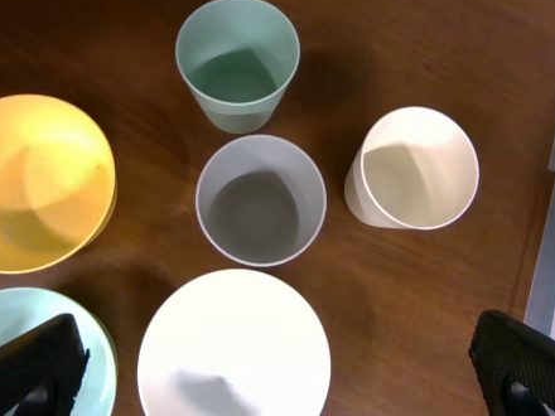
For alignment with the mint cup @ 237,46, the direction of travel is left.
On the wrist cam picture, the mint cup @ 237,46 is away from where the fingers aim, vertically, by 0.034 m up.
Distance from the claw tips to the yellow bowl @ 19,178 is estimated at 0.291 m.
